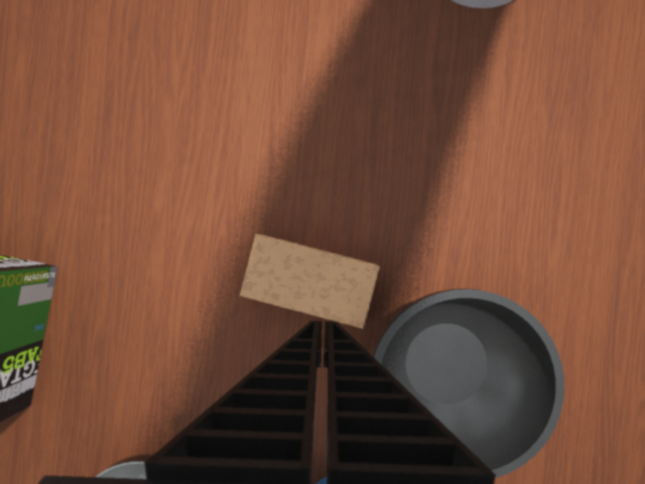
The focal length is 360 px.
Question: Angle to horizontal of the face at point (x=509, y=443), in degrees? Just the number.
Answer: 75

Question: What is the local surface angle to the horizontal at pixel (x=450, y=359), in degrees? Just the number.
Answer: 0

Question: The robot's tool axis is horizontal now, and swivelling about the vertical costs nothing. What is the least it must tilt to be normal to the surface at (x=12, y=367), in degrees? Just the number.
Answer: 0

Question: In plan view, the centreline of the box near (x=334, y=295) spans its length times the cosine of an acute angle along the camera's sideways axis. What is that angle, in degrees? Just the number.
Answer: 15

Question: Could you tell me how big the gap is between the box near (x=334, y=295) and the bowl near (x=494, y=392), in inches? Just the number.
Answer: 0.5

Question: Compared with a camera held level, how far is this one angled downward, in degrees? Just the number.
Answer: 89

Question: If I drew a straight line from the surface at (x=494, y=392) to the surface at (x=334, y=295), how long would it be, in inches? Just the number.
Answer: 5.0

